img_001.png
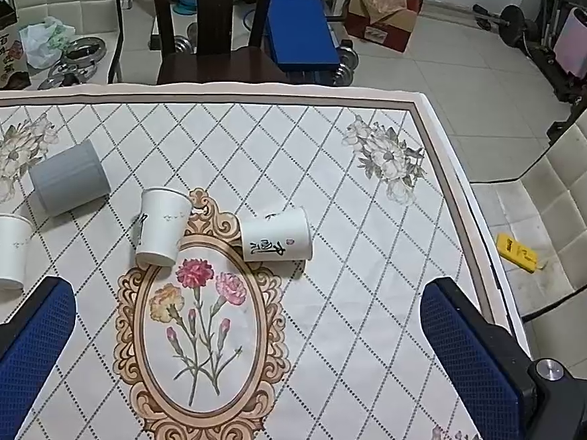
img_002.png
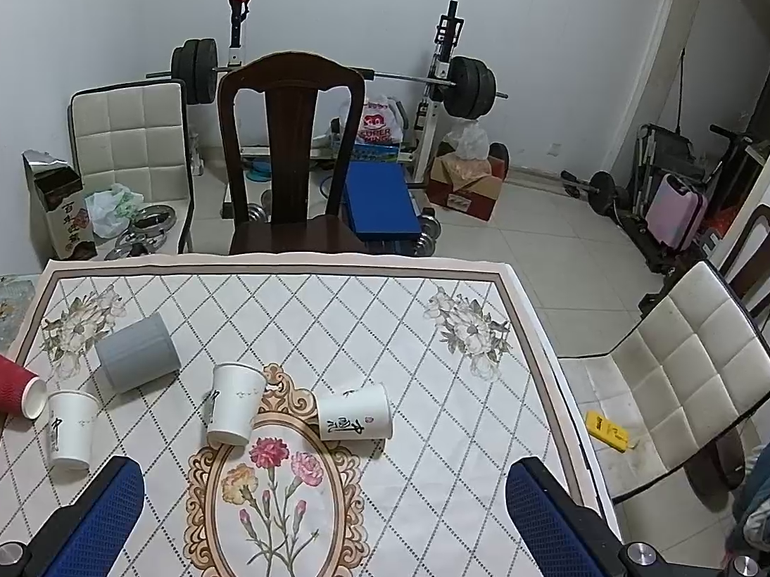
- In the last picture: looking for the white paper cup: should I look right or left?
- left
